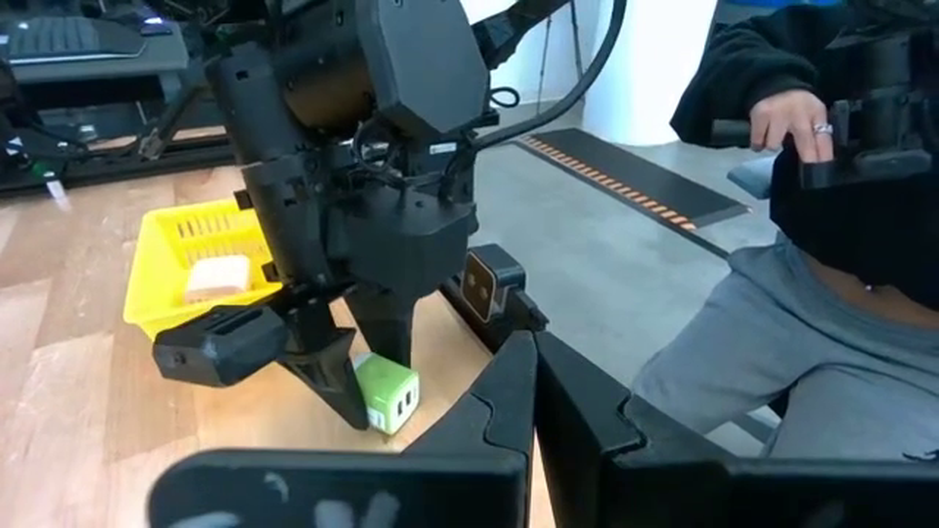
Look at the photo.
width of the green block (centimeters):
3
range the green block near 389,382 to the yellow basket near 197,232 (centimeters):
24
